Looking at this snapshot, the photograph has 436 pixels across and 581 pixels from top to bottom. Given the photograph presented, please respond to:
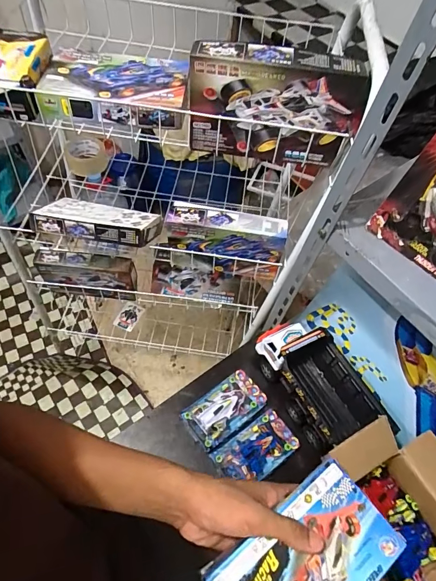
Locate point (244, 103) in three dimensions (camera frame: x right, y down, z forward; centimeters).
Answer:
(3.7, -26.5, 52.3)

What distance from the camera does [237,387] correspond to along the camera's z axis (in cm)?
84.4

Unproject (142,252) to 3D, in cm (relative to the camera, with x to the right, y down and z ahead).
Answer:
(-21.9, -11.1, 107.9)

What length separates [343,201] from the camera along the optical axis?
0.536 metres

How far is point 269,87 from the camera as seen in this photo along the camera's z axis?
0.499 metres

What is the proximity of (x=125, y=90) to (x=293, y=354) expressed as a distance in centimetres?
61.9

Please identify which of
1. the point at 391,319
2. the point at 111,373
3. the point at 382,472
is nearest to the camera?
the point at 382,472

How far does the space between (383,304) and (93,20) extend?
893 millimetres

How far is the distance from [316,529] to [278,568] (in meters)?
0.050

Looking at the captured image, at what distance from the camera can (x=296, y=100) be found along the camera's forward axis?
513 millimetres

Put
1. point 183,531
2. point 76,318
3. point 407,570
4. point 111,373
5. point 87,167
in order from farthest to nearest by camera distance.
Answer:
point 76,318
point 111,373
point 87,167
point 407,570
point 183,531

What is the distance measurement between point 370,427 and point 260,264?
36.5cm

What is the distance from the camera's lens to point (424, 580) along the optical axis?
0.662 meters

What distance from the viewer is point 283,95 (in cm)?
50.7

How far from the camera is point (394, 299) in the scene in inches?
21.56

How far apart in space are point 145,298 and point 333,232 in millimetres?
567

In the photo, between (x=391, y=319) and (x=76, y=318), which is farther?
(x=76, y=318)

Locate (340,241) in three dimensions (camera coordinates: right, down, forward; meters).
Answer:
(0.192, -0.076, 0.580)

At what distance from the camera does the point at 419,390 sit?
79.7 centimetres

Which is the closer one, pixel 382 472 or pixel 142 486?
pixel 142 486

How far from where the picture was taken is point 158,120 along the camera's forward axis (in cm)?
60.3

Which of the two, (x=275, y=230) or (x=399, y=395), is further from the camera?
(x=399, y=395)

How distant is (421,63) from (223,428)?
68.5 centimetres
